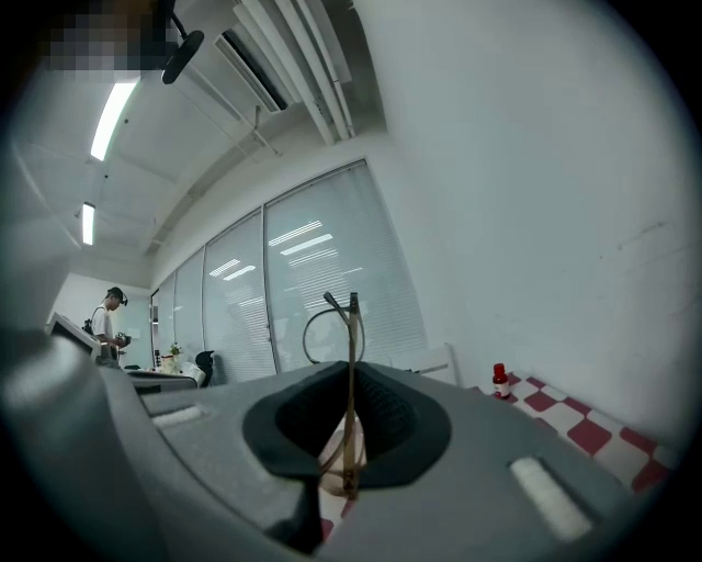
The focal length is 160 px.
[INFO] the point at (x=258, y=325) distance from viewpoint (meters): 1.25
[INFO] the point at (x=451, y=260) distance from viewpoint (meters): 0.88
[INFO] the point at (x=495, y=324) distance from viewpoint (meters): 0.55
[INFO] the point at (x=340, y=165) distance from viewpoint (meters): 1.27
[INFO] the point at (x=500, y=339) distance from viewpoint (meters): 0.52
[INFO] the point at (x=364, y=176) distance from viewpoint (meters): 1.22
